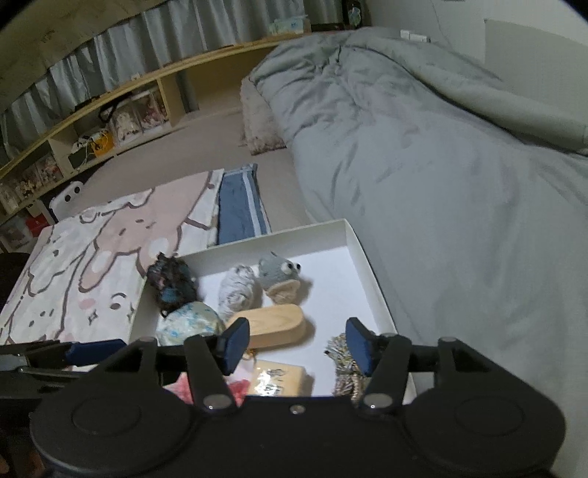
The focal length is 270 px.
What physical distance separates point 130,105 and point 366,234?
1.30m

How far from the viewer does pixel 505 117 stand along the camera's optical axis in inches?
13.69

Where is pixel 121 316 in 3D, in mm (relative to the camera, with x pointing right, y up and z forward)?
(-304, -106, 385)

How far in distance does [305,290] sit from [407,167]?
21.4 cm

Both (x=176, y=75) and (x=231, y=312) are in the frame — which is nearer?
(x=231, y=312)

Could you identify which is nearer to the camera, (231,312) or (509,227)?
(509,227)

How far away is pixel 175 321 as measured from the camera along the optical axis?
0.32 meters

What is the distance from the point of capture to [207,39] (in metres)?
1.01

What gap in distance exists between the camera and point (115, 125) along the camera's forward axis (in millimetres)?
1004

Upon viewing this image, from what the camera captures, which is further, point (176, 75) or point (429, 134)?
point (176, 75)

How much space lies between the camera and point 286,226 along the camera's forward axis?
0.51 m

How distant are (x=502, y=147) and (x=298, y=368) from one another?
408 mm

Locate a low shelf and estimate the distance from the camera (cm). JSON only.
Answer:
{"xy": [110, 110], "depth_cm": 92.3}

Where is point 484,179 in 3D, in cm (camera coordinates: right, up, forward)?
(22.1, 8.9, 26.4)

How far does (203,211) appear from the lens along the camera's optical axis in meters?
0.53

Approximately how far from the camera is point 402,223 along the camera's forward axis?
29.2 centimetres

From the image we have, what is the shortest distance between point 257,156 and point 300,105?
216 millimetres

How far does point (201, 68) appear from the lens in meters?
1.07

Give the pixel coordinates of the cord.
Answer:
(344, 368)
